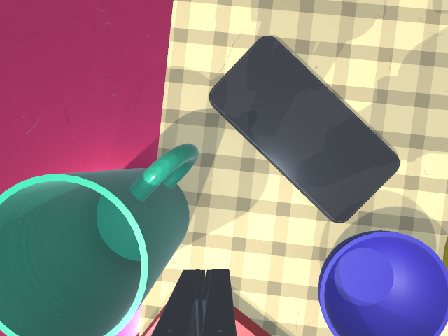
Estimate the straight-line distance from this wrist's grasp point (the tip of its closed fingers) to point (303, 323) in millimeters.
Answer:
160

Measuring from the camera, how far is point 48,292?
0.508 feet

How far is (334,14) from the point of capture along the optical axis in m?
0.23

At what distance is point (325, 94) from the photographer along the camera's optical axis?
0.22m

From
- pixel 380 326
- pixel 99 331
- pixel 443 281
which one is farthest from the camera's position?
pixel 380 326

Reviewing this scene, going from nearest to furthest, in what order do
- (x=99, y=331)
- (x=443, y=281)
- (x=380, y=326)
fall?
(x=99, y=331) < (x=443, y=281) < (x=380, y=326)

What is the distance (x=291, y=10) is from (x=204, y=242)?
0.20m

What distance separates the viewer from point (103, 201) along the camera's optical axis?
0.23 m

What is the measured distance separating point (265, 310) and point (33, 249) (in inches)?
6.94

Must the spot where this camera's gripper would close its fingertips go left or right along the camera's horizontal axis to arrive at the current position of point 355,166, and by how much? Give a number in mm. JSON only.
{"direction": "right", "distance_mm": 111}

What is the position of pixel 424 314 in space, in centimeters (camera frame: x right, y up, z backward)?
(14.6, -10.7, -20.5)

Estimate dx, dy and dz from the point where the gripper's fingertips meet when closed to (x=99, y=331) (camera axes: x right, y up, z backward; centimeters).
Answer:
(-5.1, -2.8, -1.6)

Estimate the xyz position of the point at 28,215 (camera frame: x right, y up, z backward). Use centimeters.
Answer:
(-10.5, -2.6, -15.1)

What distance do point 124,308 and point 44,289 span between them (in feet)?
0.16

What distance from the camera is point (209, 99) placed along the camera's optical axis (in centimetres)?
22.3

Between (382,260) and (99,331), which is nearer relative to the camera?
(99,331)

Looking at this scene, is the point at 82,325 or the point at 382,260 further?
the point at 382,260

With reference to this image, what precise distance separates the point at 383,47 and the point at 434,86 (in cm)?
5.1

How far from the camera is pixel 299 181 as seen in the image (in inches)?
8.70

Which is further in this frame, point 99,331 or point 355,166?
point 355,166

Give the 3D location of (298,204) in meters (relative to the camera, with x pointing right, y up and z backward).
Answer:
(0.061, -0.030, -0.230)

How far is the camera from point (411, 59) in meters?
0.22

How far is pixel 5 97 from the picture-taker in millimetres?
237

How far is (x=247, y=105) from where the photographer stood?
0.725ft

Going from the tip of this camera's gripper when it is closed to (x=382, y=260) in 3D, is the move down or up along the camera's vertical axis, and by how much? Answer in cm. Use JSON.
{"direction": "down", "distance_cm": 2.6}

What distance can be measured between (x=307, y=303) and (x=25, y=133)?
0.909 ft

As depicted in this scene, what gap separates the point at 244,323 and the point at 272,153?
0.444 feet
